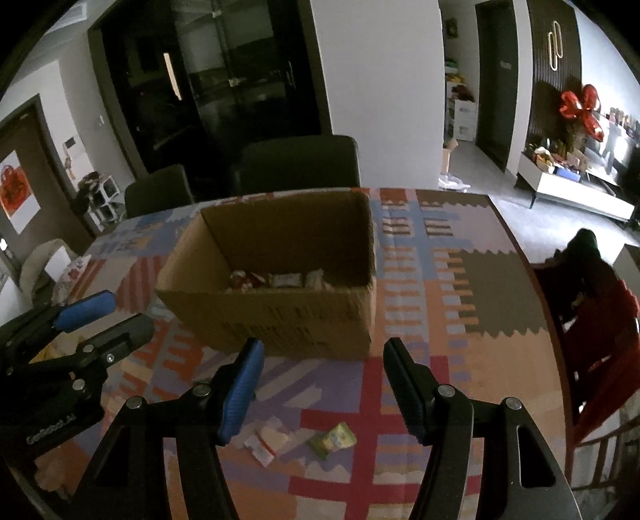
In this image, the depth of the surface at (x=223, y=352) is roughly 33 cm.
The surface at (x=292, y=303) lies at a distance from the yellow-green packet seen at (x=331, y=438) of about 16 cm.
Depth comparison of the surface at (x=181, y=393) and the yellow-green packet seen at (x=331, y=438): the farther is the surface at (x=181, y=393).
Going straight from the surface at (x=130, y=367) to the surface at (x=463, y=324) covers 55 cm.
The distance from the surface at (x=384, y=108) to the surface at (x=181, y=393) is 134 cm.
